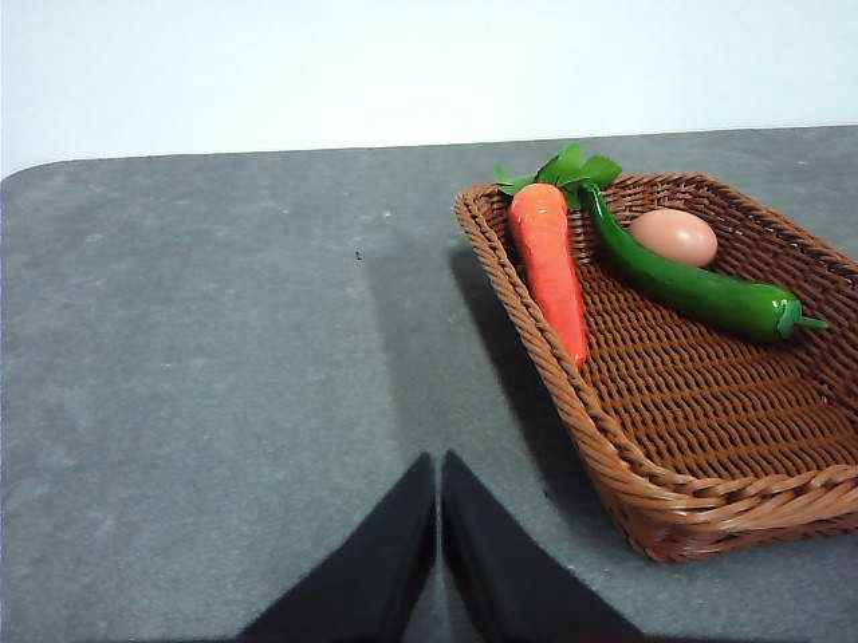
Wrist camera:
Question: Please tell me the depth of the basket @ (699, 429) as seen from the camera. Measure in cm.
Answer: Around 29.6 centimetres.

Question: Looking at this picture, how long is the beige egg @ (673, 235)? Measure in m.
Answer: It's 0.057 metres long.

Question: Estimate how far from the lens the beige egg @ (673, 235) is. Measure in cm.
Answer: 40.6 centimetres, roughly.

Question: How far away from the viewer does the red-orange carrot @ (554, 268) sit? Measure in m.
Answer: 0.355 metres or so.

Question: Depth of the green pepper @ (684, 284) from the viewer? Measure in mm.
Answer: It's roughly 368 millimetres from the lens.

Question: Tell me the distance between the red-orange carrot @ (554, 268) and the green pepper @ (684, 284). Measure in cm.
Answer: About 8.2 centimetres.

